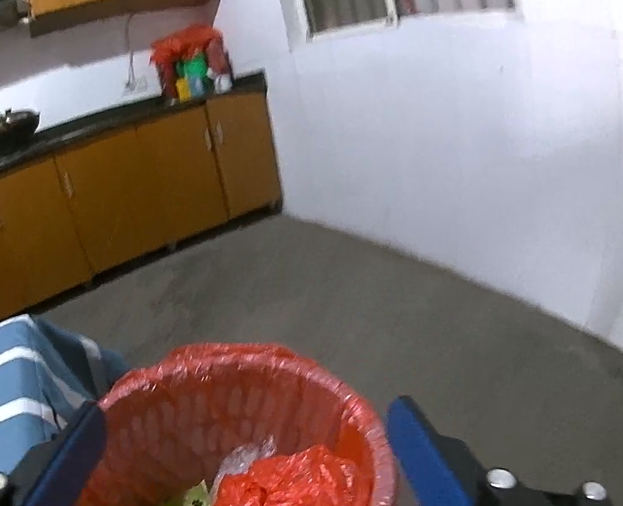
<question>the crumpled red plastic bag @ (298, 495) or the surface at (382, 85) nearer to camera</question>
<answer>I'd say the crumpled red plastic bag @ (298, 495).</answer>
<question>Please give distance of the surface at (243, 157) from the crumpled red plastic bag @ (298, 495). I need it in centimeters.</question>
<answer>Somewhere around 191.7 centimeters.</answer>
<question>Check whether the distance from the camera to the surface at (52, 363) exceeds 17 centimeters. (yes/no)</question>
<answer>Yes</answer>
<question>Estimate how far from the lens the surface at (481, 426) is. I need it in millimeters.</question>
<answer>I'd say 774 millimeters.</answer>
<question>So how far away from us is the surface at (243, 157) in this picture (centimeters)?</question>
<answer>198.0 centimeters, roughly.</answer>
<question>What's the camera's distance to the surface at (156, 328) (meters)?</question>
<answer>It's 1.295 meters away.</answer>
